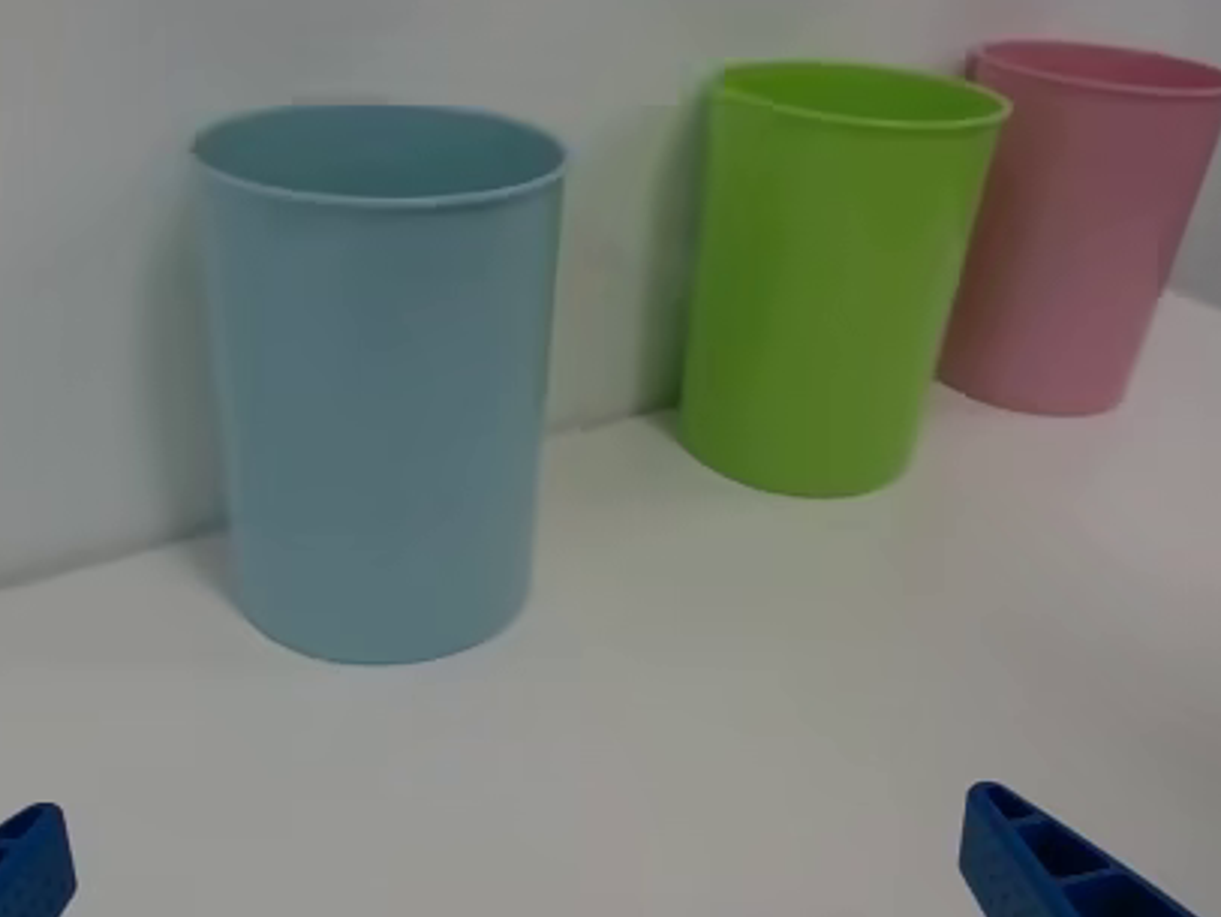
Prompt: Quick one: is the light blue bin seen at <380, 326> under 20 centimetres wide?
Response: Yes.

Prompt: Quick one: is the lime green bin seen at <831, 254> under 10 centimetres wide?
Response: No.

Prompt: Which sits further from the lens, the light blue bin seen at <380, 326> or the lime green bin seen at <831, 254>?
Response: The lime green bin.

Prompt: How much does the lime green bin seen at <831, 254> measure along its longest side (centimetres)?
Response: About 26.7 centimetres.

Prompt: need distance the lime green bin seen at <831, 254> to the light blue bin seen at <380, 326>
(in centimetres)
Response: About 28.7 centimetres.

